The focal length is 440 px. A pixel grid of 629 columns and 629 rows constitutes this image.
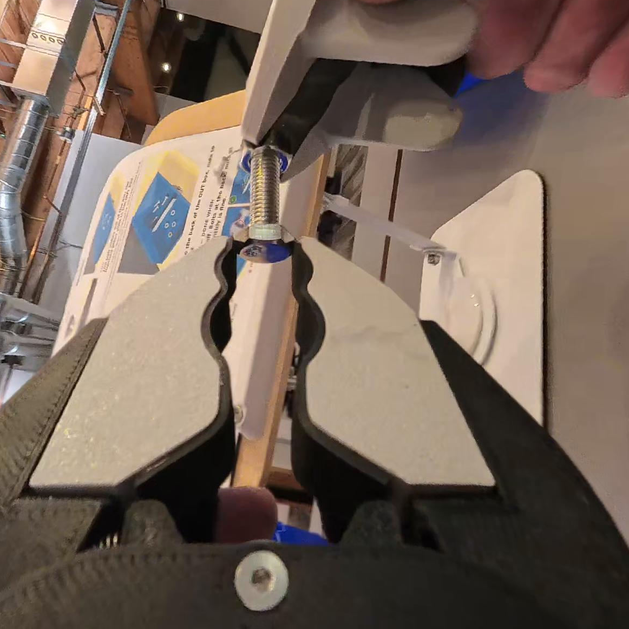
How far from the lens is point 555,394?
0.917ft

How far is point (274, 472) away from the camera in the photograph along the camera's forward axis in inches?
108.74

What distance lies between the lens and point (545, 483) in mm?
70

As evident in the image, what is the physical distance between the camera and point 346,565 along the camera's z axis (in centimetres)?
5.4

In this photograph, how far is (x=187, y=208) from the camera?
372 millimetres

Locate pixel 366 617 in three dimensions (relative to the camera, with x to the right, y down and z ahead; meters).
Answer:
(0.005, 0.032, 0.050)

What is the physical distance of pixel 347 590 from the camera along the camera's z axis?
0.05 m

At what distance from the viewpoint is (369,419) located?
76 millimetres

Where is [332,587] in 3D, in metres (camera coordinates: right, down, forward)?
(0.001, 0.030, 0.052)

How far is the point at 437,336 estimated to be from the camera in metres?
0.09

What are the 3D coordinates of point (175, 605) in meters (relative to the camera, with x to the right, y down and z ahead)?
(-0.016, 0.031, 0.048)

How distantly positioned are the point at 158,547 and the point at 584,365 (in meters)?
0.27

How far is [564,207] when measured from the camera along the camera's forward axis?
297mm
